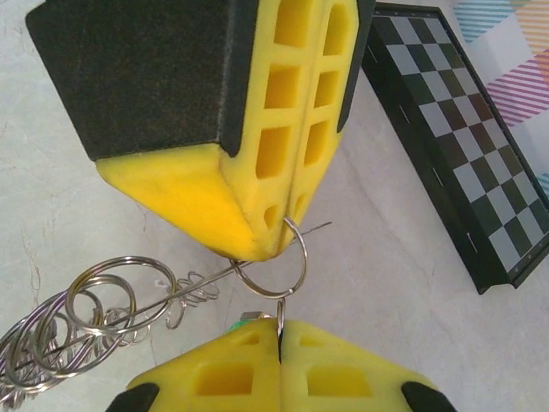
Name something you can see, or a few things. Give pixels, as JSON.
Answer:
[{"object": "keyring", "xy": [97, 315]}]

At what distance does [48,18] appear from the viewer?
0.075 metres

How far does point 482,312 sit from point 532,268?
0.253 feet

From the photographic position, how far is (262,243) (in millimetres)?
83

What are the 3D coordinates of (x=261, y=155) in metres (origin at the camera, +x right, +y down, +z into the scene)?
(-0.003, -0.010, 0.080)

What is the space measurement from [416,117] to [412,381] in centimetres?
41.3

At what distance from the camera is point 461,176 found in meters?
0.425

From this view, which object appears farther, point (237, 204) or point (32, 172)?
point (32, 172)

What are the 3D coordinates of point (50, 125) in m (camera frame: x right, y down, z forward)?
(-0.148, -0.053, 0.255)

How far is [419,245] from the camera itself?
412 mm

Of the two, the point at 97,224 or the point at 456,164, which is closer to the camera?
the point at 97,224

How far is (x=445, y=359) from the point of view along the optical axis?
1.229 ft

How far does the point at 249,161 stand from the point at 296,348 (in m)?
0.037

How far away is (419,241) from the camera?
1.359 ft

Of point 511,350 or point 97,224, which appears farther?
point 511,350

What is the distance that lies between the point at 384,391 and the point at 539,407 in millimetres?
487

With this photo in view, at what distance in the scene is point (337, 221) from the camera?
0.362 m

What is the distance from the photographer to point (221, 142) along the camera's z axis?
0.060 meters
